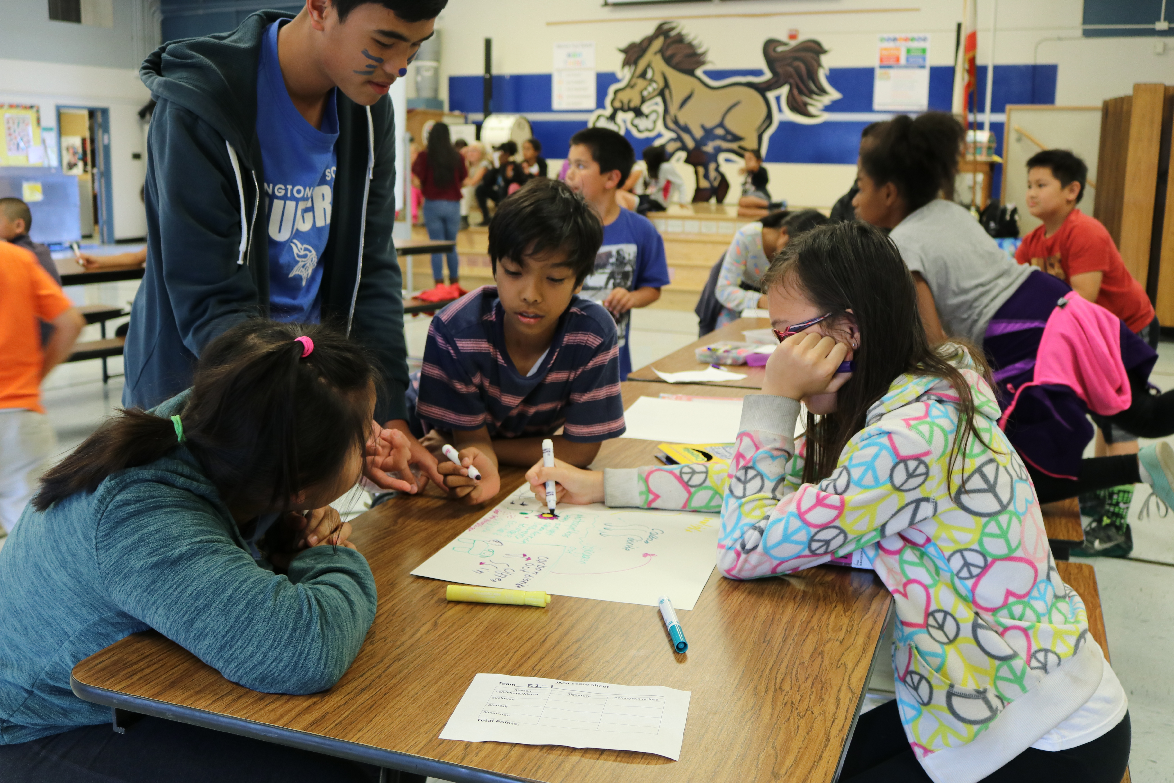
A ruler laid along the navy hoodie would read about 0.61 m.
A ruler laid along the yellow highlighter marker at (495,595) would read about 0.13 m.
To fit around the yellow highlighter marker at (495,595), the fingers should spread 0.02 m.
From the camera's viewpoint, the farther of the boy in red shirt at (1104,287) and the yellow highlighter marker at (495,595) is the boy in red shirt.
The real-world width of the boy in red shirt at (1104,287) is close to 0.44 m.
